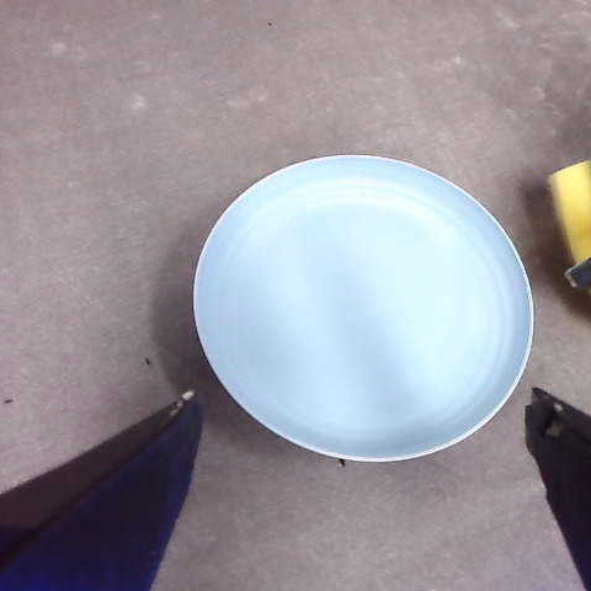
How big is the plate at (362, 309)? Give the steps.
Physical size ≈ 20.0 cm
Opposite edges: (193, 308), (532, 308)
Apparent size = 532 - 193 = 339 px
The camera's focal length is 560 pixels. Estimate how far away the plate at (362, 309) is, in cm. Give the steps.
Distance from the camera = focal length × physical size / apparent size = 560 × 20.0 / 339 = 33.0 cm
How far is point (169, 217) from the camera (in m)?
0.368
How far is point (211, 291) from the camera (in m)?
0.330
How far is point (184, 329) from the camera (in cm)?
33.4
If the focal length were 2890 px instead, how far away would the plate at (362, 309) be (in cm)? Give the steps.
Distance from the camera = focal length × physical size / apparent size = 2890 × 20.0 / 339 = 170.5 cm
